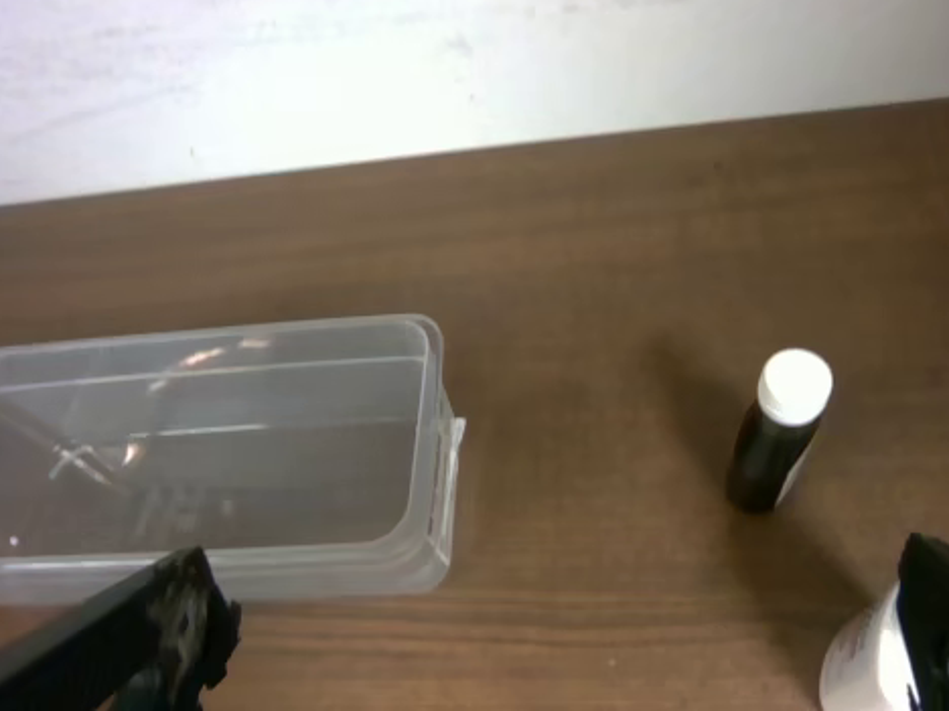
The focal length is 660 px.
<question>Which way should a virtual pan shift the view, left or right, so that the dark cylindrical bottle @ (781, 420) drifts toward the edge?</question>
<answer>left</answer>
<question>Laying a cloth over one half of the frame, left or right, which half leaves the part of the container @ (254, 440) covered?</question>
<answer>left</answer>
